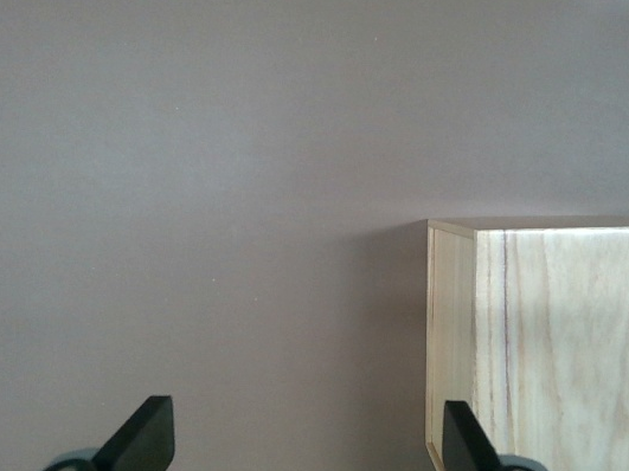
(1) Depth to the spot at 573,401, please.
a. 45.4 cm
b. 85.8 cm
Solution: a. 45.4 cm
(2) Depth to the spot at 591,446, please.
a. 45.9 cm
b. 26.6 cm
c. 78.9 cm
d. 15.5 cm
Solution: a. 45.9 cm
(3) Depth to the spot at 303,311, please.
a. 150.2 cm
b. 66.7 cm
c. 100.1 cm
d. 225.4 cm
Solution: b. 66.7 cm
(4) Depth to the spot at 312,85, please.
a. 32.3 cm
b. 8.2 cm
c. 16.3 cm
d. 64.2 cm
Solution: d. 64.2 cm
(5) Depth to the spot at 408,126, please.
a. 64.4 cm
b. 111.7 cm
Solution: a. 64.4 cm
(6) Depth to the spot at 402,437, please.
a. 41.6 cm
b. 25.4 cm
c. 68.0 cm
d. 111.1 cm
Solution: c. 68.0 cm
